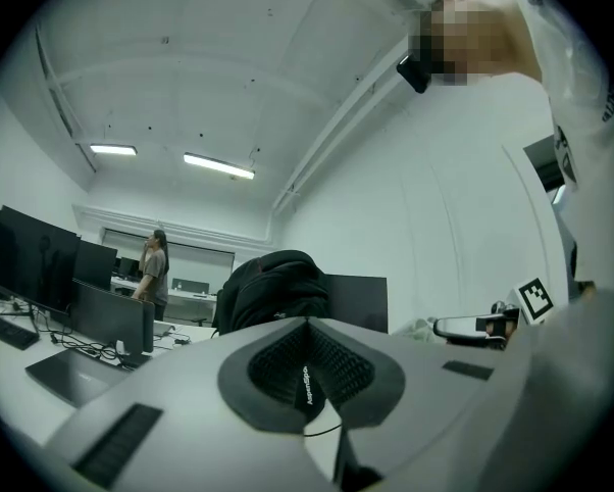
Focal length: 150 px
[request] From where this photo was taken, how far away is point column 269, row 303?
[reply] 314 millimetres
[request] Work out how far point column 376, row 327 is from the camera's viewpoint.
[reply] 791 millimetres
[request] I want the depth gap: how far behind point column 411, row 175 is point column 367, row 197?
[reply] 413 millimetres
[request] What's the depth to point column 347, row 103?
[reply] 1170 millimetres
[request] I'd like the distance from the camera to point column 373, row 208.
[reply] 1366 millimetres
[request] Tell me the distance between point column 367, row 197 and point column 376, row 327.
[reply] 1176 millimetres
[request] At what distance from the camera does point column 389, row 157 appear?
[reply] 1250 millimetres
